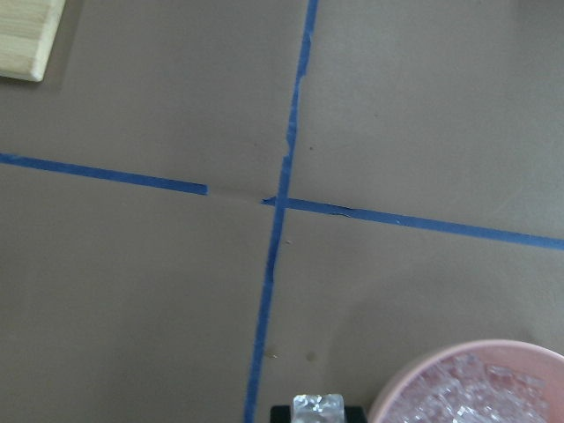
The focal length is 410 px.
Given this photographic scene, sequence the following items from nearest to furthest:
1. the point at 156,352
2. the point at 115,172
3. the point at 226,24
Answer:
the point at 156,352 < the point at 115,172 < the point at 226,24

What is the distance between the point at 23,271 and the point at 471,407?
41.0 cm

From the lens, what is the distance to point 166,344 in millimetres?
373

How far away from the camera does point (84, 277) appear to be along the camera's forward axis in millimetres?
381

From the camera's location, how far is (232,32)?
0.423 meters

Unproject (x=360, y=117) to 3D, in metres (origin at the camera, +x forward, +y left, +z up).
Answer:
(0.408, -0.078, 0.093)

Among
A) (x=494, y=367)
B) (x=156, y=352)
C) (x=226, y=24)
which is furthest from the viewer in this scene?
(x=226, y=24)

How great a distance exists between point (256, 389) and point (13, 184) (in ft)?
0.995

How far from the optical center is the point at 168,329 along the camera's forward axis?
37.5 cm

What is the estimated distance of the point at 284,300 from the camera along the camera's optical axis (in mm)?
378

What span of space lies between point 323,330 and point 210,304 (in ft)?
0.353

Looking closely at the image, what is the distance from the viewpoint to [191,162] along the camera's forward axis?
40.0 centimetres

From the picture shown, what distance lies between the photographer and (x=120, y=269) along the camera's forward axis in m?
0.383

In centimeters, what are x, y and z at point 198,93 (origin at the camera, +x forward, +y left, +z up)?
(41.1, 8.5, 11.7)

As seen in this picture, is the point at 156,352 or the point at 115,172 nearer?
the point at 156,352

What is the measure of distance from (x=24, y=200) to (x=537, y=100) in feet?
1.703

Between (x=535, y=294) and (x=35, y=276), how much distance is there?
470mm

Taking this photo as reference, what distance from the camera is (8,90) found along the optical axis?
1.344 feet

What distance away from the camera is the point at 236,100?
41.0 cm

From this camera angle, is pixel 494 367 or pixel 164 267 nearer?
pixel 494 367

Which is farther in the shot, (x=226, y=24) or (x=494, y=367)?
(x=226, y=24)

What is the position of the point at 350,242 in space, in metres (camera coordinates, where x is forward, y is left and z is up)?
(0.387, -0.064, -0.031)

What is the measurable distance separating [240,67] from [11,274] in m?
0.297
